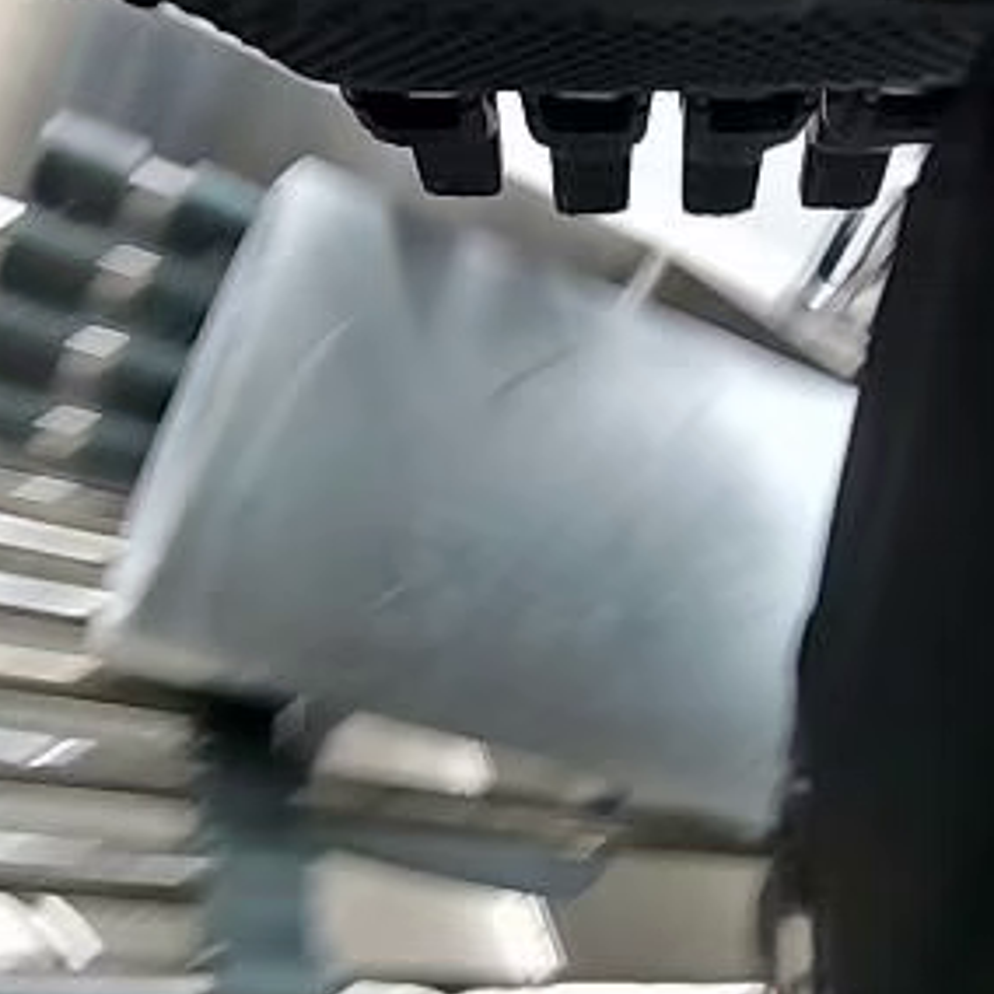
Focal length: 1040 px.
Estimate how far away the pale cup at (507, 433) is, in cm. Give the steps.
True size: about 7.4 cm
Endpoints: (430, 728), (552, 264)
Apparent size = sqrt((552 - 430)^2 + (728 - 264)^2) = 480 px
Distance = focal length * true size / apparent size = 1040 * 7.4 / 480 = 16.0 cm
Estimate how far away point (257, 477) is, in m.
0.146
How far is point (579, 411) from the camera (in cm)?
17.3
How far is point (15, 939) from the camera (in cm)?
11.9
